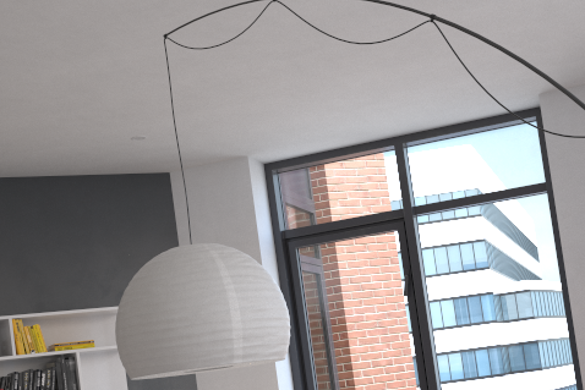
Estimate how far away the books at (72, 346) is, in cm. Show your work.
Endpoints: (50, 348), (94, 343)
Physical size ≈ 29.0 cm
Apparent size = √((94 - 50)² + (348 - 343)²) = 44 px
Focal length ≈ 1090 px
Depth = focal length · physical size / apparent size = 1090 · 29.0 / 44 = 718.4 cm
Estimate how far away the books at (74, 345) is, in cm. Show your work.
Endpoints: (48, 348), (94, 343)
Physical size ≈ 29.8 cm
Apparent size = √((94 - 48)² + (348 - 343)²) = 46 px
Depth = focal length · physical size / apparent size = 1090 · 29.8 / 46 = 706.1 cm
